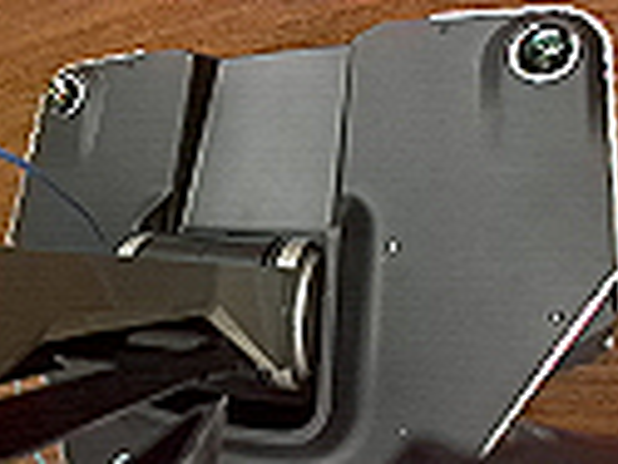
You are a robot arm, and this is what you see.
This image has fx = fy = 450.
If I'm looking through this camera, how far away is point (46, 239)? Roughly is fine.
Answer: The camera is 53 cm from point (46, 239).
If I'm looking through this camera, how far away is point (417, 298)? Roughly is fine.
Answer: The camera is 39 cm from point (417, 298).
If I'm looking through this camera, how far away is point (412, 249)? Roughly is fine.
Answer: The camera is 40 cm from point (412, 249).
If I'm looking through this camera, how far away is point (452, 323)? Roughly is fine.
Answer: The camera is 39 cm from point (452, 323).
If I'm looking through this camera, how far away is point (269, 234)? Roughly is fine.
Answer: The camera is 46 cm from point (269, 234).
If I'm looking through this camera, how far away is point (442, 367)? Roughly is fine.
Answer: The camera is 38 cm from point (442, 367).
